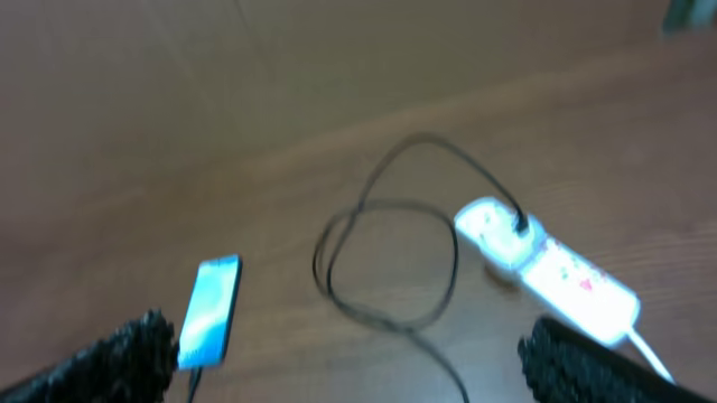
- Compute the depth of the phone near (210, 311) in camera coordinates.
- Approx. 0.514 m.
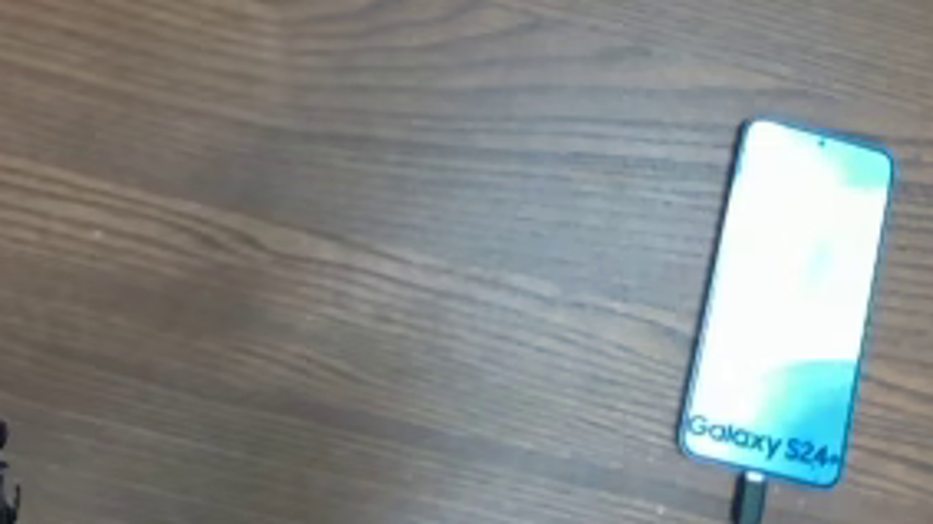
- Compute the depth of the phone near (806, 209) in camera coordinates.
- Approx. 0.498 m.
